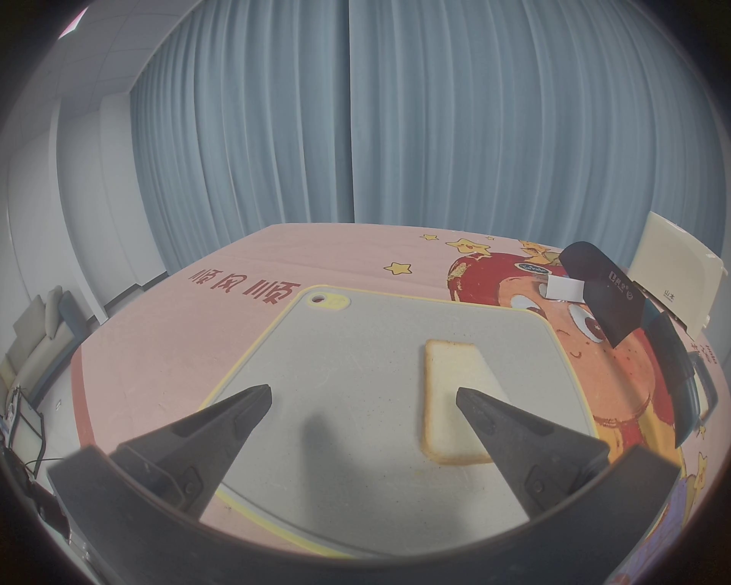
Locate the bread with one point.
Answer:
[449, 377]

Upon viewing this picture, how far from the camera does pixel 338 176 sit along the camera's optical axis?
855 millimetres

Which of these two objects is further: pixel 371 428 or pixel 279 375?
pixel 279 375

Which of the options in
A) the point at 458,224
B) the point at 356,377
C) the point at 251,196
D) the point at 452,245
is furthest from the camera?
the point at 251,196

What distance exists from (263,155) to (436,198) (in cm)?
102.0

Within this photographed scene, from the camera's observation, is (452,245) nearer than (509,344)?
No

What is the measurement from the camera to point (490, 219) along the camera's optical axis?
30.15 inches

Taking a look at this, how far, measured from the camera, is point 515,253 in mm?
304

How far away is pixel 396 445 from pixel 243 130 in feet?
4.792

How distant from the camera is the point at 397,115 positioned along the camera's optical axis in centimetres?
65.2

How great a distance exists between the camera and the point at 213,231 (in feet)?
4.501

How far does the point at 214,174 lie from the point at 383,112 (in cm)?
124.4

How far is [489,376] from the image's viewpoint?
10.8 cm

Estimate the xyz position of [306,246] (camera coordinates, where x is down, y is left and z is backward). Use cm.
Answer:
(-8.6, 11.0, -35.0)

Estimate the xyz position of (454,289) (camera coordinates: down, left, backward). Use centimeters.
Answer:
(-0.4, -9.9, -21.1)

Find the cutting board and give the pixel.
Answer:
(342, 358)

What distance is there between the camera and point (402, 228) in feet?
1.383

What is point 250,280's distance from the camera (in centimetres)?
24.7

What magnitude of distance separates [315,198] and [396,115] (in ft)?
1.823
